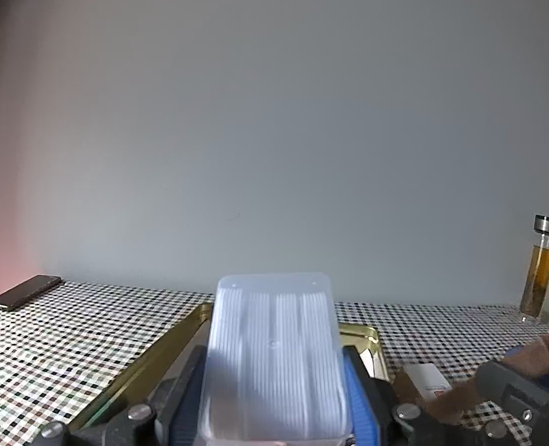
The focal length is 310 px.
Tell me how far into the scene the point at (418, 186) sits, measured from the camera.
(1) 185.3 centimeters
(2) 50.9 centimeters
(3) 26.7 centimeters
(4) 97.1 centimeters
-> 2
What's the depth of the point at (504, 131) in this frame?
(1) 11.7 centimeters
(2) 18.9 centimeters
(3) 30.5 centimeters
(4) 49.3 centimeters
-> 4
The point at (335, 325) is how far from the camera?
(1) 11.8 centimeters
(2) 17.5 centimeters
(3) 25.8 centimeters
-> 1
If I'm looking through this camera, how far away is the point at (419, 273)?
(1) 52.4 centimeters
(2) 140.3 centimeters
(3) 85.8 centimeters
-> 1
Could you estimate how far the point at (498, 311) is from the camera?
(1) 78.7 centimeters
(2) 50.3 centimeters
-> 2
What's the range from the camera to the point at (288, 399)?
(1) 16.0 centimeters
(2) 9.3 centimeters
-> 2
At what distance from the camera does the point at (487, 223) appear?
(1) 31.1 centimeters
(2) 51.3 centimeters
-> 2
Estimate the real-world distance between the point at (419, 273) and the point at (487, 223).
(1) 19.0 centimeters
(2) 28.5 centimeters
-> 1
